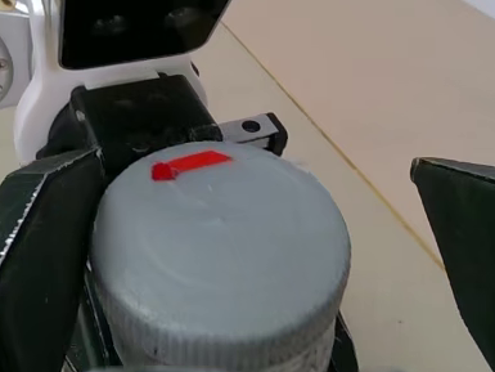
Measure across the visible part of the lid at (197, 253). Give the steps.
Physical size ≈ 4.3 cm
Edges: (93, 245), (348, 265)
Size in pixels = √((348 - 93)² + (265 - 245)²) = 256 px
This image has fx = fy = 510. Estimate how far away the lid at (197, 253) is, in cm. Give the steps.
Depth = focal length · physical size / size in pixels = 510 · 4.3 / 256 = 8.6 cm
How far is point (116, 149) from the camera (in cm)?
12.9
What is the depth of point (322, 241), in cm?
8.5
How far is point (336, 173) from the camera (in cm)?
40.9
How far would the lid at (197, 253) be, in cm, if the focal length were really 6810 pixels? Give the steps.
Depth = focal length · physical size / size in pixels = 6810 · 4.3 / 256 = 114.4 cm
